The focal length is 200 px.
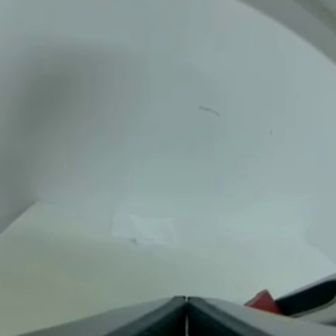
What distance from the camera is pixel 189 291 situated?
254 mm

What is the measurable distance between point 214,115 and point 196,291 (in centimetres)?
35.9

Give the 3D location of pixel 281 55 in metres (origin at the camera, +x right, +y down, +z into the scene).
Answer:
(0.277, -0.296, 0.433)

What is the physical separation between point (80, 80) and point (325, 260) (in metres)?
0.749

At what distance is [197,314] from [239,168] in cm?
42.5

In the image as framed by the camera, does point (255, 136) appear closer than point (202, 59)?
No

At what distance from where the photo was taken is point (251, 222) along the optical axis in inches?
19.81

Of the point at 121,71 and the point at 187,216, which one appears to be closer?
the point at 121,71

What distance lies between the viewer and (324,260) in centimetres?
40.7

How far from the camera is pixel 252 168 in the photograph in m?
0.474

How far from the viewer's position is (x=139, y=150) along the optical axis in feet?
1.397

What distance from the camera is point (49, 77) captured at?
373 mm

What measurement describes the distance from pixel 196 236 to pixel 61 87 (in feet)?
1.401

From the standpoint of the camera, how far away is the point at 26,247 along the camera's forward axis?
0.266 m

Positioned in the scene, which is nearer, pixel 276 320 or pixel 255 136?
pixel 276 320

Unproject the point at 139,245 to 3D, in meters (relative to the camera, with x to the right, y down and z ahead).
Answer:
(-0.054, 0.142, 0.344)

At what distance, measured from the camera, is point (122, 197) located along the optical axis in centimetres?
43.7
